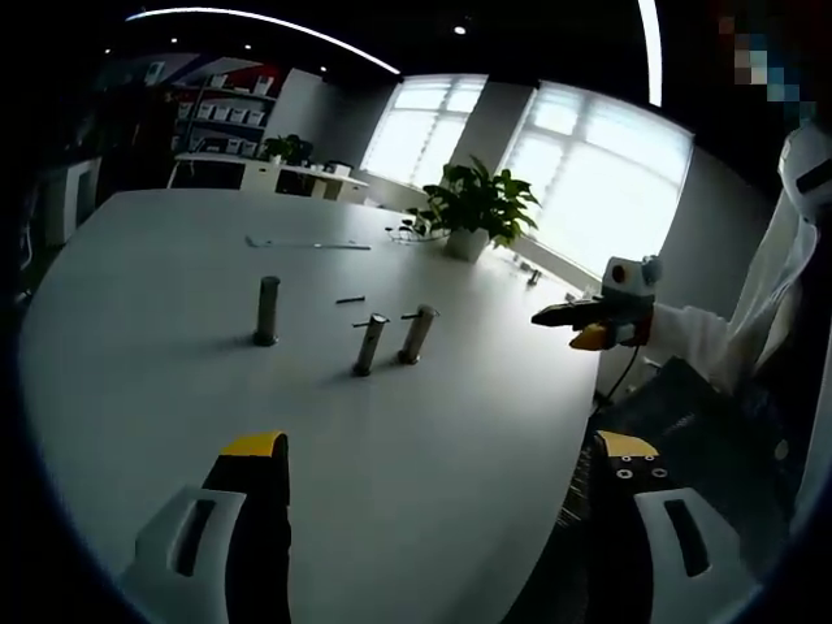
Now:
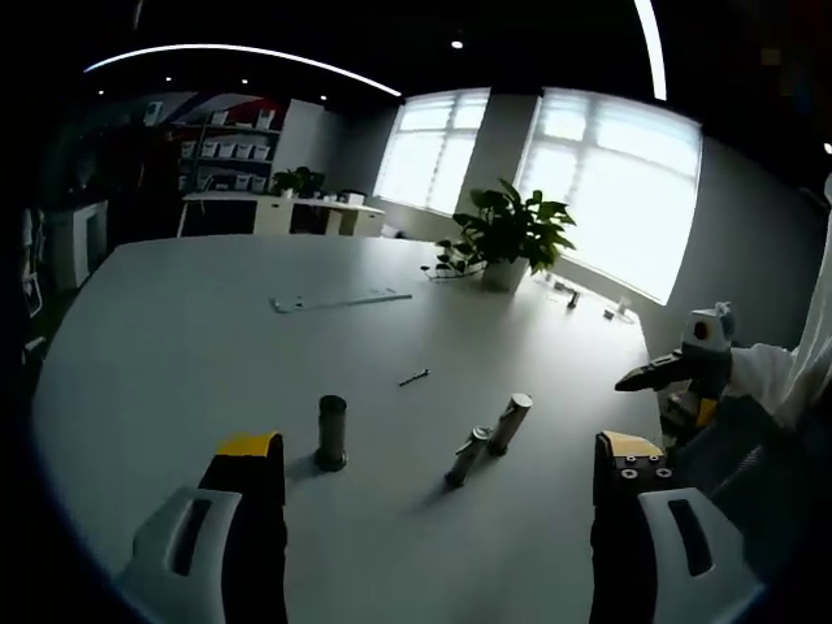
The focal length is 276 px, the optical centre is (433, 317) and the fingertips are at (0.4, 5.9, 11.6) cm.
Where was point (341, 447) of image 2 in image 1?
[272, 328]
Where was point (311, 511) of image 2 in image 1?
[236, 372]
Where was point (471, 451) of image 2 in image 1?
[370, 334]
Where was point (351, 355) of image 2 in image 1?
[304, 280]
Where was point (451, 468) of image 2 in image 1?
[358, 358]
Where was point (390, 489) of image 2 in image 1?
[304, 366]
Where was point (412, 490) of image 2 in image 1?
[322, 371]
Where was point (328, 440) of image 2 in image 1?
[262, 313]
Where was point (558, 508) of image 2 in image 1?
[456, 416]
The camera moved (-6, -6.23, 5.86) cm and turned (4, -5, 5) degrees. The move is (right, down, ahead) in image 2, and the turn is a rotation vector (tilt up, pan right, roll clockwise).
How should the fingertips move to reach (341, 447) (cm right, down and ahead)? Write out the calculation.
In image 1: (272, 328)
Lens distortion: too large to triangulate
Depth ≈ 18.1 cm
Right of the camera ≈ -6.9 cm
Down from the camera ≈ 9.7 cm
From the fingertips = (right, down, depth) − fingertips = (-6.9, 9.7, 18.1) − (0.4, 5.9, 11.6) = (-7.3, 3.8, 6.5) cm
Would the fingertips close on that exact spot? no
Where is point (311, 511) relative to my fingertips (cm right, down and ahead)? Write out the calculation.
In image 1: (236, 372)
Lens distortion: too large to triangulate
Depth ≈ 14.4 cm
Right of the camera ≈ -8.6 cm
Down from the camera ≈ 13.6 cm
From the fingertips = (right, down, depth) − fingertips = (-8.6, 13.6, 14.4) − (0.4, 5.9, 11.6) = (-9.0, 7.7, 2.8) cm
Would the fingertips close on that exact spot? no
